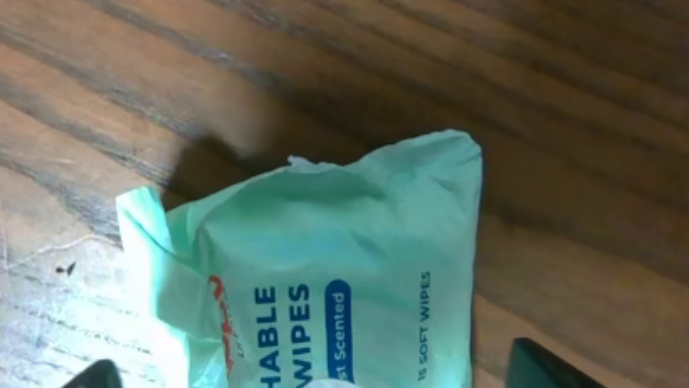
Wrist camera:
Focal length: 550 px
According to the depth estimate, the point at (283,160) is 120 millimetres from the camera.
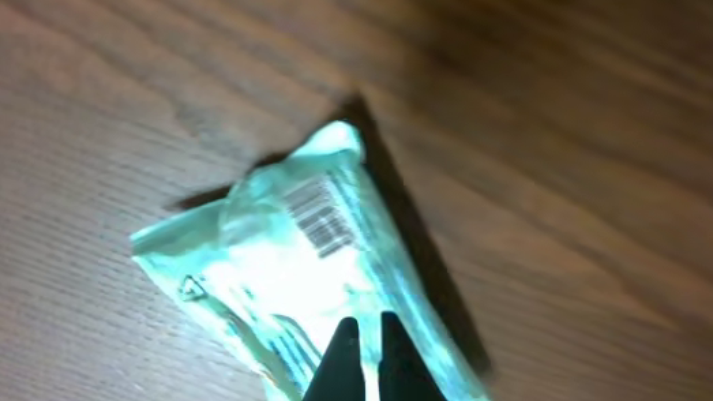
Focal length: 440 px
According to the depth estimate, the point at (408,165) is 156 millimetres from the camera.
